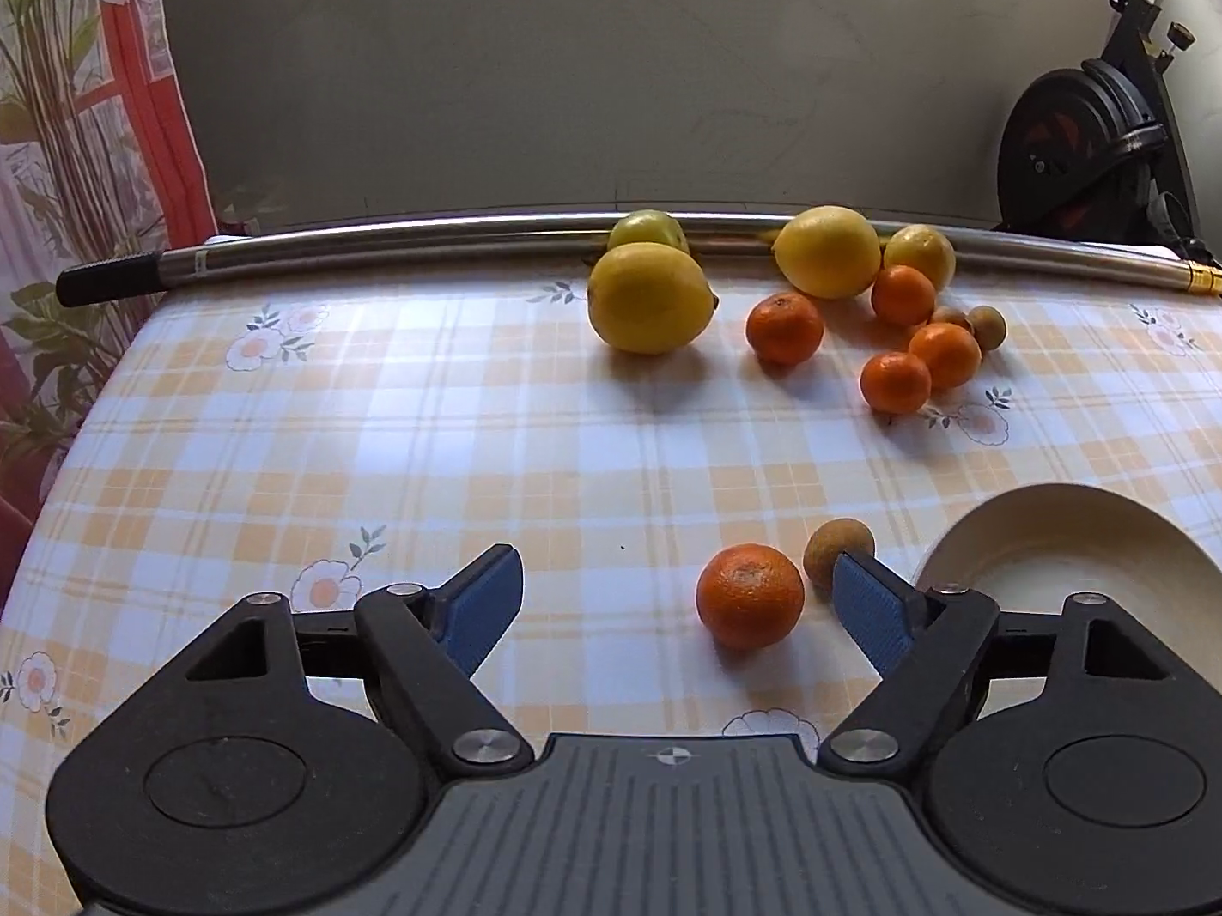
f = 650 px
Can the hand, opened 70 millimetres, get around the orange at <751, 594>? yep
Tell me: the lemon at <827, 252> or the orange at <751, 594>, which is nearer the camera? The orange is closer.
Can you estimate how far the greenish-yellow fruit at <646, 226> is from the orange at <751, 594> (mm)? Around 217 millimetres.
Depth estimate for the greenish-yellow fruit at <646, 226>, please. I need it in mm. Roughly 345 millimetres.
